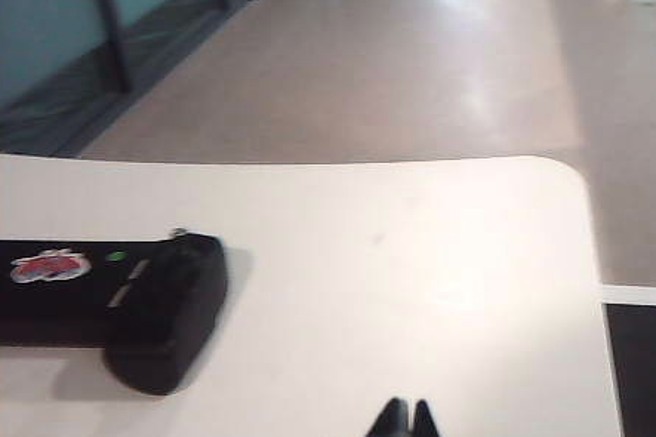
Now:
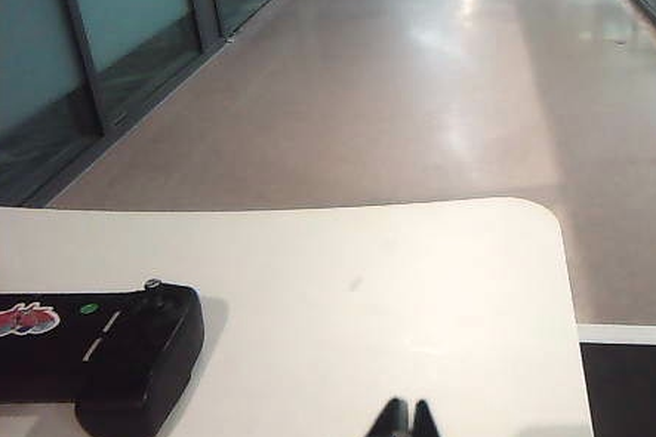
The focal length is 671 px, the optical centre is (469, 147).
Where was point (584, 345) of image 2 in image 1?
[608, 306]
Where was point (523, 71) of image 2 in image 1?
[547, 33]
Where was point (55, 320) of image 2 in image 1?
[82, 267]
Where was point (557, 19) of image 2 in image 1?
out of view
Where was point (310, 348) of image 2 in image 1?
[333, 300]
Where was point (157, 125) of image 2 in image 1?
[182, 81]
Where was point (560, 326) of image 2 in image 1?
[583, 286]
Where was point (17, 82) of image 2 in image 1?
[44, 36]
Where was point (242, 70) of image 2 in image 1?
[265, 28]
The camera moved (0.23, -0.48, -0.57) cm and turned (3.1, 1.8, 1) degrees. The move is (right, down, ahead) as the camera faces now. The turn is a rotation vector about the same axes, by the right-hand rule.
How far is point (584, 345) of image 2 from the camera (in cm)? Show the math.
Match in image 1: (608, 306)
Lens distortion: small
Corrected for the turn = (608, 306) rotated by (-3.1, -1.8, -1) degrees = (591, 341)
Disparity in x = 591 − 584 = 7 px, too small to triangulate
Depth by eye ≈ 68.9 cm
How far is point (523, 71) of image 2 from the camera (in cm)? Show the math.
Match in image 1: (547, 33)
Lens distortion: small
Corrected for the turn = (547, 33) rotated by (-3.1, -1.8, -1) degrees = (524, 69)
Disparity in y = 69 − 71 = -2 px, too small to triangulate
Depth by eye ≈ 274.6 cm
